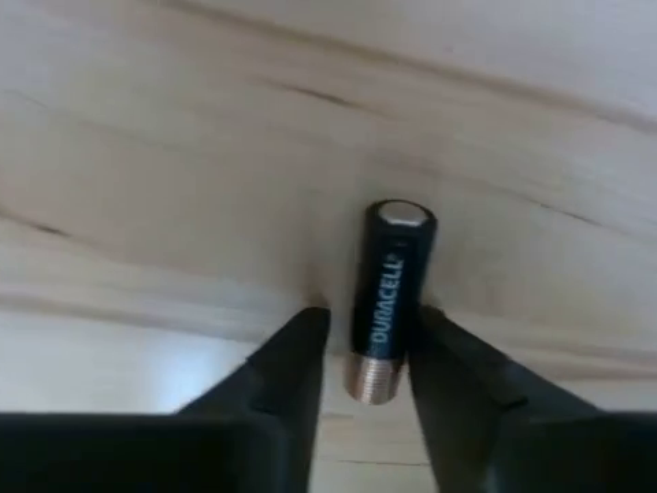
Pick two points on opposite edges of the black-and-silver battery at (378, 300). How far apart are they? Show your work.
True span ≈ 1.3 cm
Edges: (355, 298), (419, 306)
Span in the image = √((419 − 355)² + (306 − 298)²) = 64 px
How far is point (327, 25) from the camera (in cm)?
6.3
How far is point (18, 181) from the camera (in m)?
0.073
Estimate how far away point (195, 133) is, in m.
0.069
